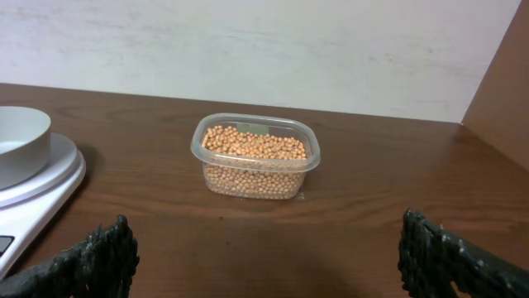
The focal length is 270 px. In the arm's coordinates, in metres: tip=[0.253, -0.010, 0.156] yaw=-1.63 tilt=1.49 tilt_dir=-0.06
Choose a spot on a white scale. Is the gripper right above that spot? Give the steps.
White scale: pixel (31, 199)
Spot straight below the gripper: below the image
Gap right in the image ≈ -0.229 m
Gap up in the image ≈ 0.146 m
Image right, in the arm's axes = (cos(yaw), sin(yaw)) = (cos(-1.63), sin(-1.63)) = (-0.059, -0.998)
Image up, in the arm's axes = (-sin(yaw), cos(yaw)) = (0.998, -0.059)
Move = gap right · image right + gap up · image up = -0.229 · (-0.059, -0.998) + 0.146 · (0.998, -0.059) = (0.159, 0.220) m
Target = tip + move = (0.253, -0.010) + (0.159, 0.220) = (0.412, 0.210) m
Distance to move = √(0.159² + 0.220²) = 0.271 m
Lined up (within 0.02 m)? 0.271 ≥ 0.02, so no
